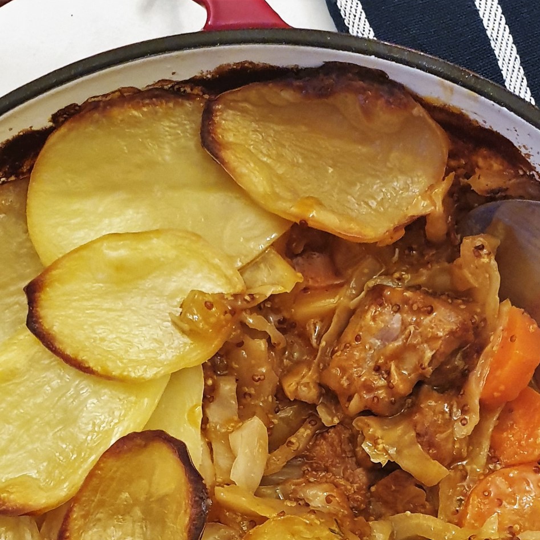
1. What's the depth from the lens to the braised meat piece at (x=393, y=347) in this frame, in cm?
The camera is 28.5 centimetres from the braised meat piece at (x=393, y=347).
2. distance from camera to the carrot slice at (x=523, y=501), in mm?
Roughly 288 millimetres.
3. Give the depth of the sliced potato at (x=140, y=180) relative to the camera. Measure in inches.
It's 10.8 inches away.
